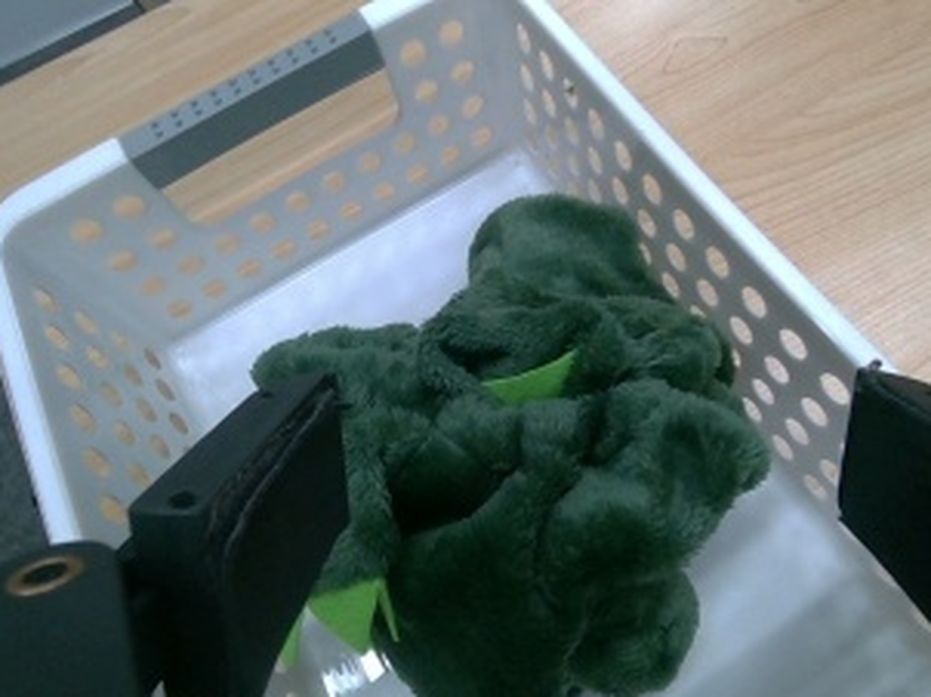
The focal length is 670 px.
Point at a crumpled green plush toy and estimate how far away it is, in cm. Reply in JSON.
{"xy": [550, 476], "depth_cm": 13.2}
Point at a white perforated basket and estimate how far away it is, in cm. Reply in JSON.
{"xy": [72, 263], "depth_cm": 20.0}
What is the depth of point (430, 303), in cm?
24.3
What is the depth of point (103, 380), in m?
0.193
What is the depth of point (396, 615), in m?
0.144
